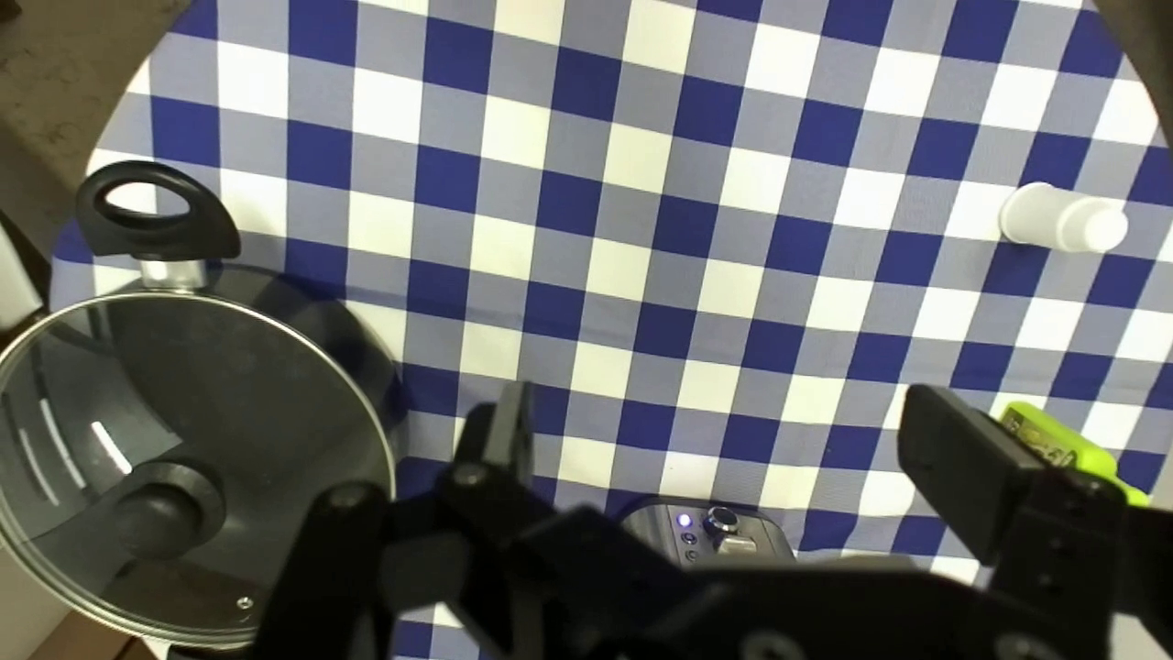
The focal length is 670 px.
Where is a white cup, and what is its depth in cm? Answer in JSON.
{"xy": [1054, 219], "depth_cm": 45.6}
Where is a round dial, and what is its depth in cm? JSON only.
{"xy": [723, 519], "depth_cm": 51.5}
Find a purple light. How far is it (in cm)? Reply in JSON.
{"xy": [685, 521], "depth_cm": 52.3}
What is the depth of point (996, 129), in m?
0.481
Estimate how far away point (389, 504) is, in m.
0.109
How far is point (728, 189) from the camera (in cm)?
48.6
